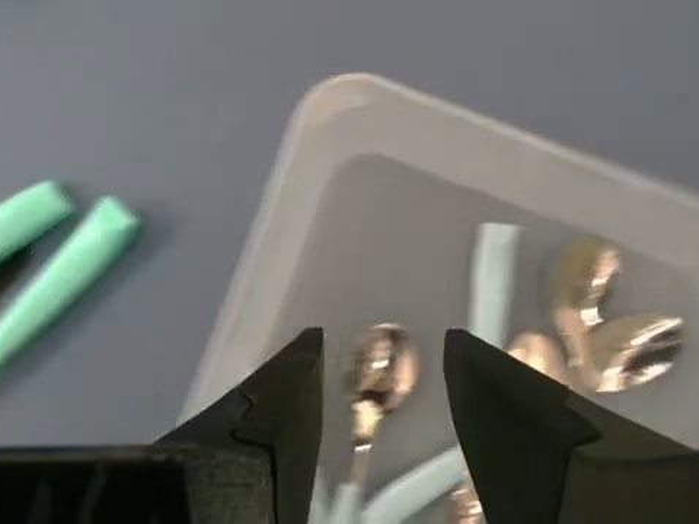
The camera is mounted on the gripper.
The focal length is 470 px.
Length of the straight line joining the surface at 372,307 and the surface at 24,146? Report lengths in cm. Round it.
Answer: The straight-line distance between the surface at 372,307 and the surface at 24,146 is 18 cm.
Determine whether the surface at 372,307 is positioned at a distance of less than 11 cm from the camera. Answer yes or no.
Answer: No.
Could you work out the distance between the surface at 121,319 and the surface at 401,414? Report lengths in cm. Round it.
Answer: As the crow flies, the surface at 121,319 to the surface at 401,414 is 14 cm.
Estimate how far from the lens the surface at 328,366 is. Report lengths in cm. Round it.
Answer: The range from the camera to the surface at 328,366 is 21 cm.
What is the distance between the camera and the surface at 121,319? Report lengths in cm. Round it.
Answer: The depth of the surface at 121,319 is 22 cm.
